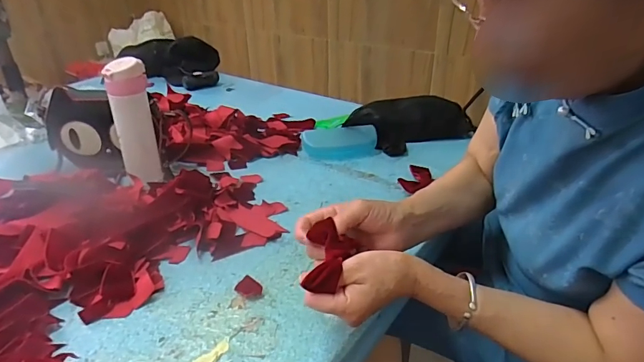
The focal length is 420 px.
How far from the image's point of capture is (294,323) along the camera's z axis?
48.5 centimetres

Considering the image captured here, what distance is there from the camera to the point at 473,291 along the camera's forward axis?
0.445 m

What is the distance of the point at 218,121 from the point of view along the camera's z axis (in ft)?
2.824

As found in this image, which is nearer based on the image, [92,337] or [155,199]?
[92,337]

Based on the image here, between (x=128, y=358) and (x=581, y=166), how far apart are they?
50.7 centimetres

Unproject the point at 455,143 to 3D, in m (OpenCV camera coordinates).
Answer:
(0.266, -0.074, 0.842)

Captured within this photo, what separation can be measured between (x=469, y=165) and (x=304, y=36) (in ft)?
6.149

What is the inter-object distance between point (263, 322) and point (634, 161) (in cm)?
40.0

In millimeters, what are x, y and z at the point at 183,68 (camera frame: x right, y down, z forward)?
(-413, -337, 1262)

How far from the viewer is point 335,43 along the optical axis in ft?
7.296

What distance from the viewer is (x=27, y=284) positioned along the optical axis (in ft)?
1.694

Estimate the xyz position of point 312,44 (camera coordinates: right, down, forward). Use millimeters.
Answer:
(-49, -737, 2283)

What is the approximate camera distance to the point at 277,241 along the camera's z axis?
0.617 meters

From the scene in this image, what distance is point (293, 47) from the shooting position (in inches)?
93.62

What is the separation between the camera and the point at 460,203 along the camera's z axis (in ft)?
1.863

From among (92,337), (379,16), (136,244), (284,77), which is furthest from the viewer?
(284,77)

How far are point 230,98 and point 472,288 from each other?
924 mm

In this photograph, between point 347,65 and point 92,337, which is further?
point 347,65

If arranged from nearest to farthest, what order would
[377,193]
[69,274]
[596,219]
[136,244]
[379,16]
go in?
[596,219], [69,274], [136,244], [377,193], [379,16]

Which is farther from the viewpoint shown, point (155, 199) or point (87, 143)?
point (87, 143)

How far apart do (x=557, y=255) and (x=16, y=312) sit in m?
0.615

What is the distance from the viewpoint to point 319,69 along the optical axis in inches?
91.14

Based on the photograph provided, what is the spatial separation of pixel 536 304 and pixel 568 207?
10.6 cm
